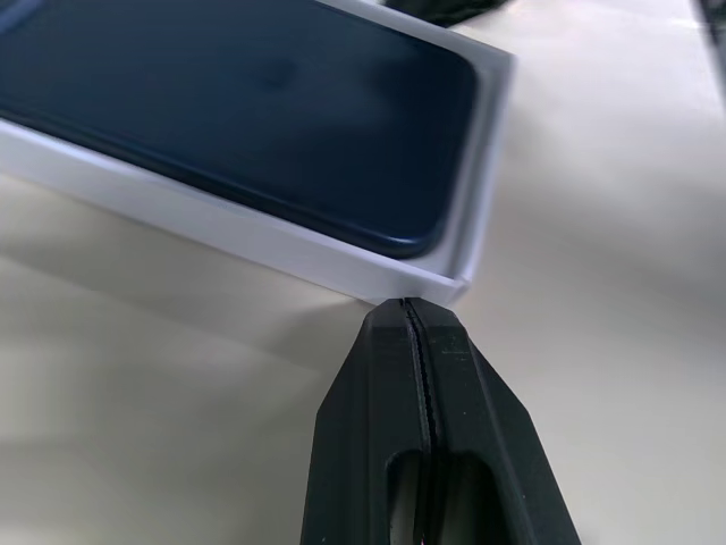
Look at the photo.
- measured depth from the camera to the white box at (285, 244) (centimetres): 9
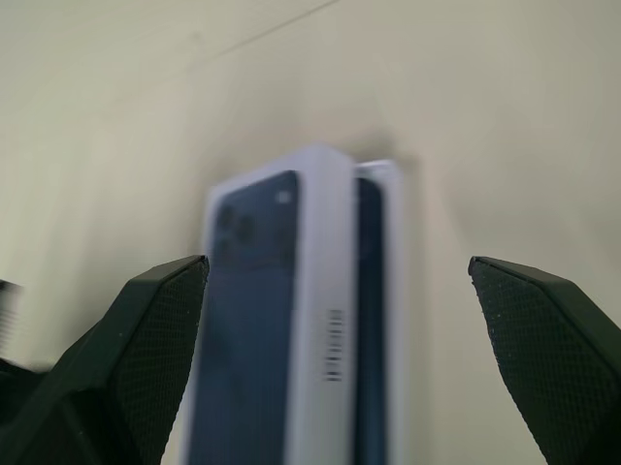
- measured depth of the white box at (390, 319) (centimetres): 16
